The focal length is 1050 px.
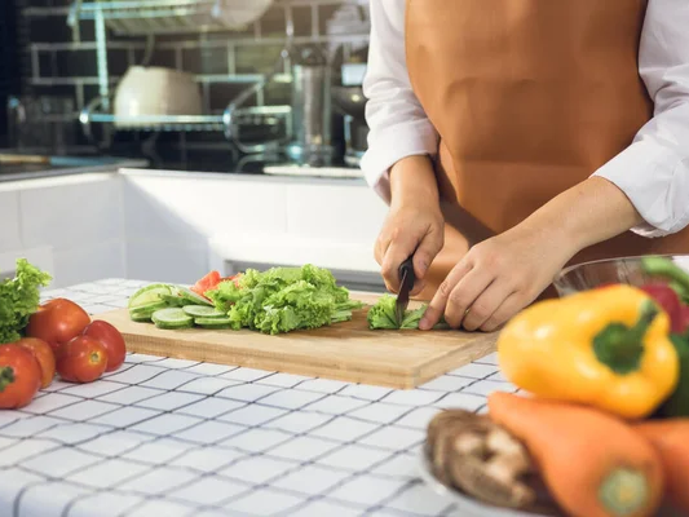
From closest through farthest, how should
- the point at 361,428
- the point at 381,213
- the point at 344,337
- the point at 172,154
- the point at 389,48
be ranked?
the point at 361,428 < the point at 344,337 < the point at 389,48 < the point at 381,213 < the point at 172,154

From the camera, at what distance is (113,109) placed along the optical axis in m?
3.25

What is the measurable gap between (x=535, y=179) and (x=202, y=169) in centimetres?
129

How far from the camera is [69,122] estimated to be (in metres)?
3.32

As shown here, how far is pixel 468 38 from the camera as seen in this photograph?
1.49 meters

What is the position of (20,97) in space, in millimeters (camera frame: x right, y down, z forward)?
(-1068, -530, 3470)

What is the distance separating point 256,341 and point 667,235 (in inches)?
24.4

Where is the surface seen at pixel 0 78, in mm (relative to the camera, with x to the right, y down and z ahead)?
(-1137, -596, 3488)

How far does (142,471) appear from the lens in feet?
2.74

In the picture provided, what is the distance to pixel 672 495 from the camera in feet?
2.09

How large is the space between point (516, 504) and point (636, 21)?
36.8 inches

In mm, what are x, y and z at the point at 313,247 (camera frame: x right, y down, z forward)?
(-71, -25, 2415)

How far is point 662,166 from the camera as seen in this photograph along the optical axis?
1.30 metres

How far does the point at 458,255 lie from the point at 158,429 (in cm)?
75

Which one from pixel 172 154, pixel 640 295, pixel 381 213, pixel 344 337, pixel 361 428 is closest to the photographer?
pixel 640 295

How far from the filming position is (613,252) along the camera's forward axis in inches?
58.2

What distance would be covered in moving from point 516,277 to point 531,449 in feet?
1.95

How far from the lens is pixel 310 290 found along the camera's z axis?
1.32 meters

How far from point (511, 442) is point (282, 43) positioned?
2.57 meters

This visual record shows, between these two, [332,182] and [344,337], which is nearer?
[344,337]

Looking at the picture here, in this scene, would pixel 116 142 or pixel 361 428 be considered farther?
pixel 116 142

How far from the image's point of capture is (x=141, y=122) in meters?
3.02

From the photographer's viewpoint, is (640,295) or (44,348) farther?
(44,348)
